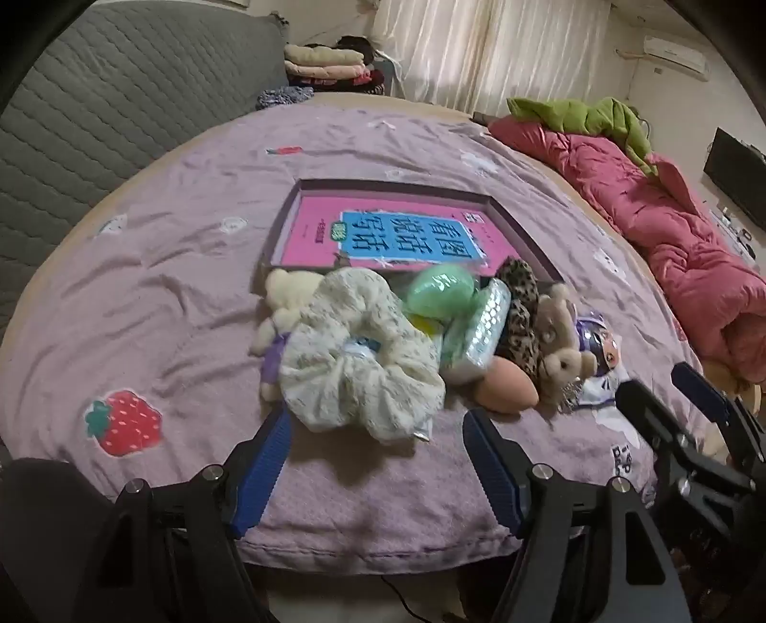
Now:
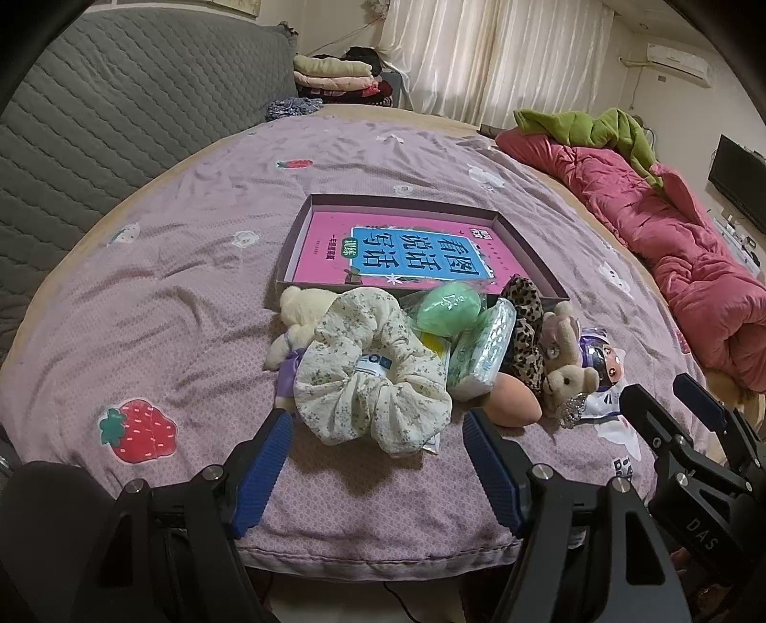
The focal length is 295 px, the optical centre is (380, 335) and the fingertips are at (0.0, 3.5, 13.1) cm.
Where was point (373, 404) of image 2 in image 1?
[361, 388]
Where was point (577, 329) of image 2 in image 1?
[573, 313]
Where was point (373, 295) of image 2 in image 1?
[361, 276]
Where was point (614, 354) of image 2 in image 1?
[612, 339]
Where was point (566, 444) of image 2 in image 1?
[564, 430]
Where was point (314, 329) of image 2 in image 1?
[300, 311]
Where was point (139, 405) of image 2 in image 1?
[125, 396]
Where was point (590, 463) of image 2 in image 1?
[589, 450]
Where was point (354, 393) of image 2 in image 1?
[341, 377]
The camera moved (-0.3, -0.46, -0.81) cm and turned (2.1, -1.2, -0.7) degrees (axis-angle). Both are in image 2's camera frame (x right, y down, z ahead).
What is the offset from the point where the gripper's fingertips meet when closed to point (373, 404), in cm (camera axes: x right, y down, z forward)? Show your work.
Match in image 1: (361, 388)
Lens distortion: small
Corrected for the turn = (361, 388) rotated by (-2.1, 1.2, 0.7) degrees = (366, 399)
Parallax in x = 366 - 373 = -7 px, too small to triangulate
Depth ~ 15.4 cm
Right of the camera = (x - centre x) * depth / focal length = (373 - 380) * 15.4 / 295 = -0.4 cm
Down from the camera = (y - centre y) * depth / focal length = (404 - 335) * 15.4 / 295 = 3.6 cm
Offset = (right, down, depth) - fingertips = (-0.4, 3.6, 15.4) - (0.0, 3.5, 13.1) = (-0.4, 0.1, 2.3) cm
Between the fingers? no
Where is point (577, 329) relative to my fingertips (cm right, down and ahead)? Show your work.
Match in image 1: (573, 313)
Lens distortion: too large to triangulate
Depth ~ 21.4 cm
Right of the camera ~ 17.1 cm
Down from the camera ~ -0.5 cm
Offset = (right, down, depth) - fingertips = (17.1, -0.5, 21.4) - (0.0, 3.5, 13.1) = (17.1, -4.0, 8.3) cm
Between the fingers? no
